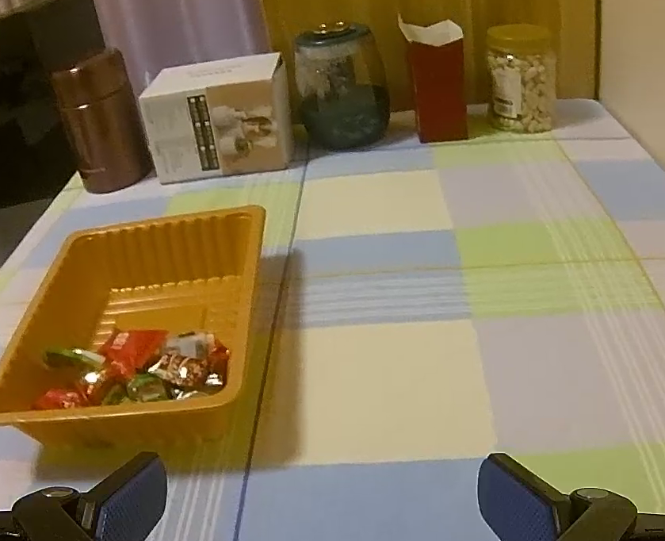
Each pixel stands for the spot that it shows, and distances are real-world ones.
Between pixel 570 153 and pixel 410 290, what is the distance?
354 mm

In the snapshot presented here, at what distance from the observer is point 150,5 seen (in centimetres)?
161.3

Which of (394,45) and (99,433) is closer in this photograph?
(99,433)

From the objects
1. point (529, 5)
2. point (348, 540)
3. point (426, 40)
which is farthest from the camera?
point (529, 5)

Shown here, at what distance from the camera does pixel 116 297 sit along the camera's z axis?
1.971 feet

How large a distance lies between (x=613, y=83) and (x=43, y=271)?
0.849m

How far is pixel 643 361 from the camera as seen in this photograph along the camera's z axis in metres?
0.421

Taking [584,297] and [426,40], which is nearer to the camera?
[584,297]

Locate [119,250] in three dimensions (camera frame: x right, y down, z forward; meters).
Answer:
(-0.222, -0.023, 0.593)

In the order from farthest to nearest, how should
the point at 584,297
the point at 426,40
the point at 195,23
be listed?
the point at 195,23, the point at 426,40, the point at 584,297

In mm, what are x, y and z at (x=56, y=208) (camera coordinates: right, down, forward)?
(-411, -99, 820)

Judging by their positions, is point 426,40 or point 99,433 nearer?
point 99,433

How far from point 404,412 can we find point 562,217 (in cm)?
31.6

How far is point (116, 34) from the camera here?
1661 mm

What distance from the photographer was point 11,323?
0.589 m

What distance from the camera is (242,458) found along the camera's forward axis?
408 millimetres

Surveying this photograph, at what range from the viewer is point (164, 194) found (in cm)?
79.2

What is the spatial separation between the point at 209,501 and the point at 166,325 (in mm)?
215

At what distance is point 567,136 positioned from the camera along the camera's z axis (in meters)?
0.770

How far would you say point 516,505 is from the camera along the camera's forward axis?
3.97 inches

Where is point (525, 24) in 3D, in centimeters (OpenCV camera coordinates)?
(29.4, -37.9, 82.2)

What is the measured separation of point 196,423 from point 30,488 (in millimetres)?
153

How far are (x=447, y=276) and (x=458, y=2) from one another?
49.0cm
